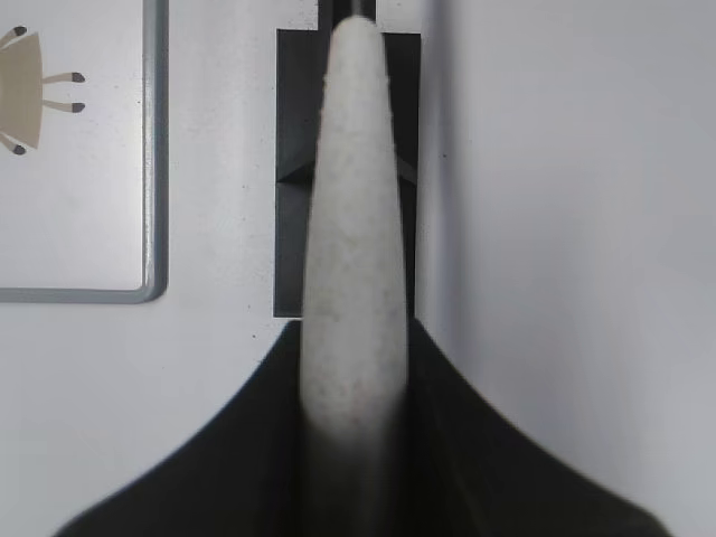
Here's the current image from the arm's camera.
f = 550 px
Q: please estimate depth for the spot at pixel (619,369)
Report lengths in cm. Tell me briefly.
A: About 31.7 cm.
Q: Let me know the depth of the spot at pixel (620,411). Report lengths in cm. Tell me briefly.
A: Estimated at 31.8 cm.
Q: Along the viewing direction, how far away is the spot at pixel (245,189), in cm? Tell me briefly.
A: 30.7 cm, roughly.
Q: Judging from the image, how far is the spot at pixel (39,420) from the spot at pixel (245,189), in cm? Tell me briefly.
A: Around 17.3 cm, point to point.
